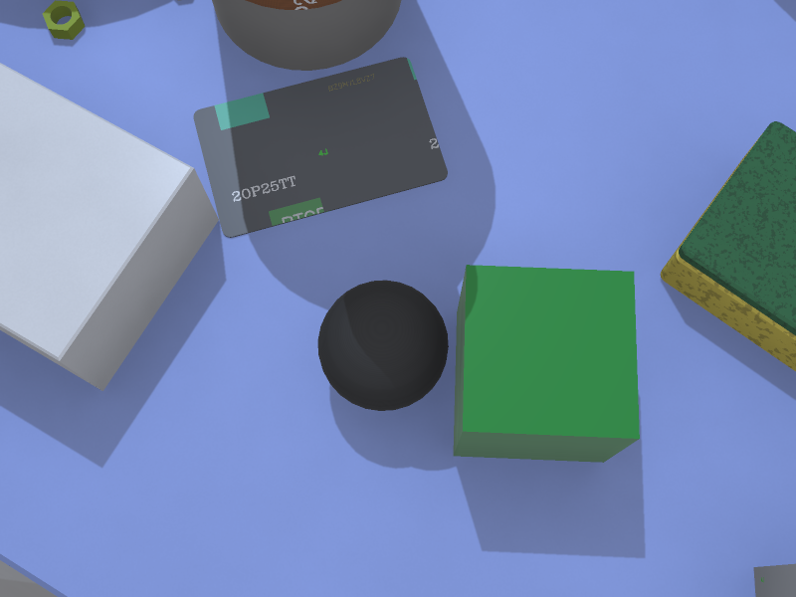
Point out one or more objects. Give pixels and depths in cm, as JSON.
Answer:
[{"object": "ball", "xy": [383, 345], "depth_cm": 29.2}, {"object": "card", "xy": [318, 146], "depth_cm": 35.8}]

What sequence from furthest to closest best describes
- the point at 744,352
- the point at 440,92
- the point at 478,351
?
1. the point at 440,92
2. the point at 744,352
3. the point at 478,351

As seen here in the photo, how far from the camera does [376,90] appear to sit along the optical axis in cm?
36.5

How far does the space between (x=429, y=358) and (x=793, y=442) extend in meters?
0.131

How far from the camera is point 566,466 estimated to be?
32.3cm

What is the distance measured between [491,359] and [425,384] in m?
0.029

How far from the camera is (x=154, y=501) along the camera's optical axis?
320 millimetres

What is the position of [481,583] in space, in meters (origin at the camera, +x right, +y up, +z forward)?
(0.027, -0.093, 0.312)

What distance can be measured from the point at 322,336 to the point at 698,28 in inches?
7.76

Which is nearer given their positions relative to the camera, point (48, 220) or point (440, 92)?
point (48, 220)

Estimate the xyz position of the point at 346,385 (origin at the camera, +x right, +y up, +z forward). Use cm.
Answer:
(-1.6, -2.7, 30.0)

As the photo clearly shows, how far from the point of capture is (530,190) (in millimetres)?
353

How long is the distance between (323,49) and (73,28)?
9.9cm

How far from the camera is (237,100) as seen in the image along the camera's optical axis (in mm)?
364

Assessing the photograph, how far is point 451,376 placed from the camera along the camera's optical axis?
0.332 m

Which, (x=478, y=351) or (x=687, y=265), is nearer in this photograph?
(x=478, y=351)

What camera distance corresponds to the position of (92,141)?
0.309 meters

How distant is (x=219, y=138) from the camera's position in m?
0.359
